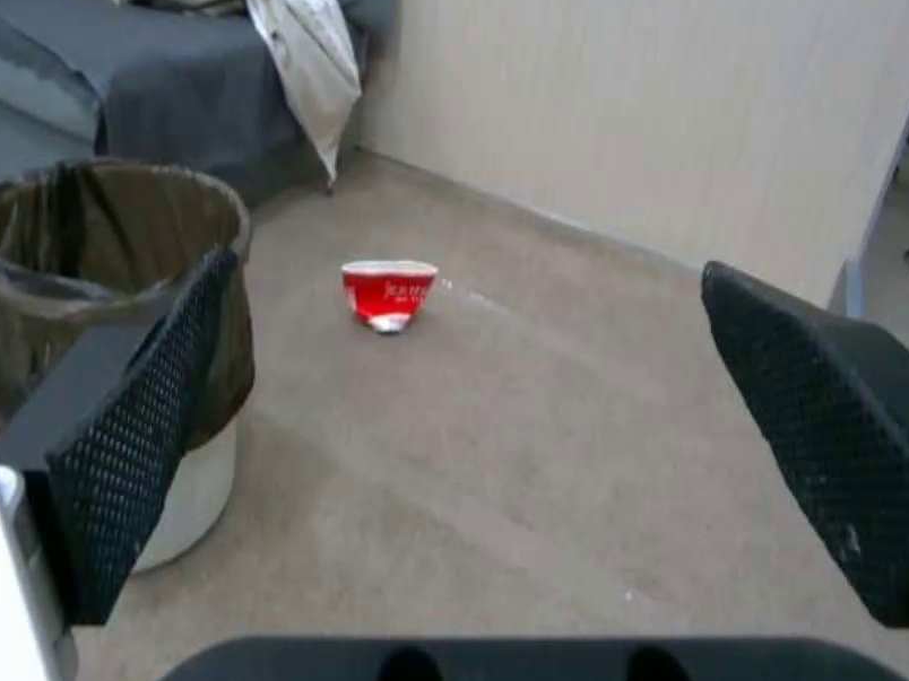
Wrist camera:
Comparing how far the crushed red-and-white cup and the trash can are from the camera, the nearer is the trash can.
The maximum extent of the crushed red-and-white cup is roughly 13 centimeters.
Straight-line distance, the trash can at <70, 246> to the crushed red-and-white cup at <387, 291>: 45 centimeters.
